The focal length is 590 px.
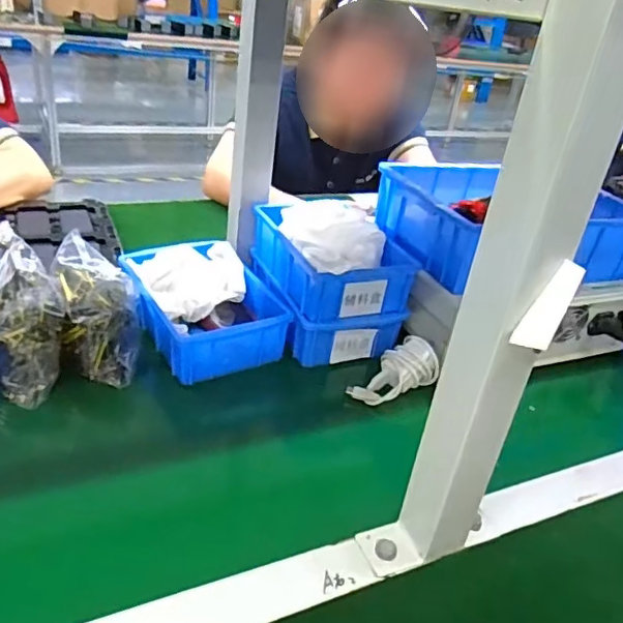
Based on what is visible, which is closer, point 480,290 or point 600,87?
point 600,87

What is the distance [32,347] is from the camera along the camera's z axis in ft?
1.833

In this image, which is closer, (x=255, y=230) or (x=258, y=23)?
(x=258, y=23)

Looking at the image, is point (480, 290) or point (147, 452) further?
point (147, 452)

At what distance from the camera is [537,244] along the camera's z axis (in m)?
0.331

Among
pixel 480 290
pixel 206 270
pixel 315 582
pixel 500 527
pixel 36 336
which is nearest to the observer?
pixel 480 290

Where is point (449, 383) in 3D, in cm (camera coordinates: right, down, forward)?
(9.5, 5.0, 41.0)

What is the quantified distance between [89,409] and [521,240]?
509 millimetres

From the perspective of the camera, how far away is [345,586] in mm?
437

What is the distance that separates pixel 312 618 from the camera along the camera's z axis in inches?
16.29

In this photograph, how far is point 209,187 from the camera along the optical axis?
1.063 metres

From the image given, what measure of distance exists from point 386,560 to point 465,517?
0.226 ft

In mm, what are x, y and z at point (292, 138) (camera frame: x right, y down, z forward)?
(-39, -349, 1196)

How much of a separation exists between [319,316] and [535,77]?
0.367 meters

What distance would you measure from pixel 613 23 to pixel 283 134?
958 mm

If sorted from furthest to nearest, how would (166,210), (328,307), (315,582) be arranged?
(166,210), (328,307), (315,582)

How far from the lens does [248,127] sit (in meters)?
0.711

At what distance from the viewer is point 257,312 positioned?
27.53 inches

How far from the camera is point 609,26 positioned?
27.7 centimetres

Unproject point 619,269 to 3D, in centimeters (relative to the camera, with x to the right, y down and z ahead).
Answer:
(39.2, -5.3, 75.6)

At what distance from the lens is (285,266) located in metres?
0.688

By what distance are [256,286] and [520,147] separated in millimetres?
422
